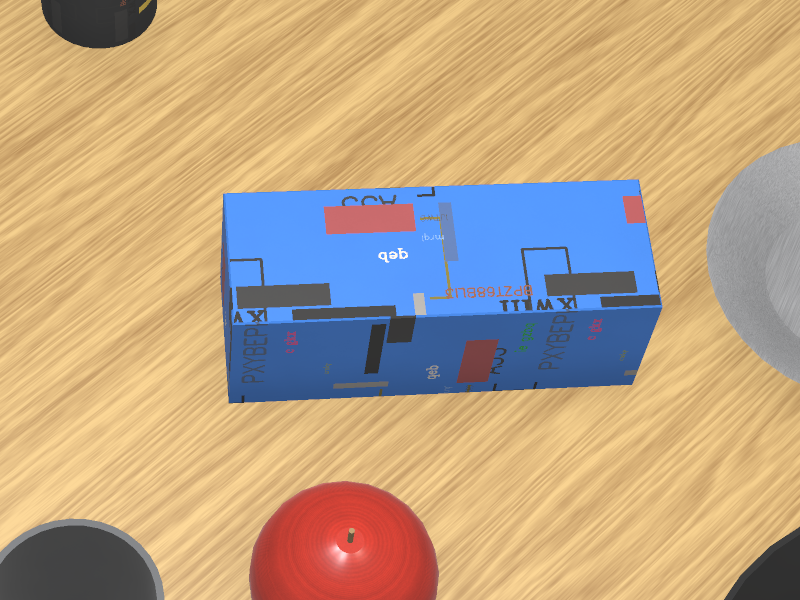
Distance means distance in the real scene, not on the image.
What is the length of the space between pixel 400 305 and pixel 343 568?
0.131 meters

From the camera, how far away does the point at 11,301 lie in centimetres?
104.1

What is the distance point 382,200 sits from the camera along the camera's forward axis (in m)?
0.998

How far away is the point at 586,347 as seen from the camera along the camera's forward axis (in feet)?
3.314

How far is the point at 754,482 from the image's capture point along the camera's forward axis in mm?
1028

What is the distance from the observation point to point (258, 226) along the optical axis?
38.77 inches

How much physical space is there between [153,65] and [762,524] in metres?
0.393

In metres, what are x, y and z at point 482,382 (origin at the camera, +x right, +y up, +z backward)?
(0.040, -0.040, -1.030)

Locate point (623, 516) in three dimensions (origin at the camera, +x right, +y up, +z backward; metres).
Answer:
(0.106, -0.103, -1.013)

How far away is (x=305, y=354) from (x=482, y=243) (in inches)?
3.81

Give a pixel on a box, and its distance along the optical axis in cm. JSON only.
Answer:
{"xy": [435, 289], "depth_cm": 97.6}

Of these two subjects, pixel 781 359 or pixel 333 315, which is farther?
pixel 781 359

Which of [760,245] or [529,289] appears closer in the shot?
[529,289]

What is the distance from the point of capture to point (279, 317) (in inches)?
37.85

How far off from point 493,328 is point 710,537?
5.75 inches

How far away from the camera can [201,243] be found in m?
1.068

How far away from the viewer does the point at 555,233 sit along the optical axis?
0.998m

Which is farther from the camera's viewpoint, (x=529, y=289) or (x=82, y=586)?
(x=529, y=289)
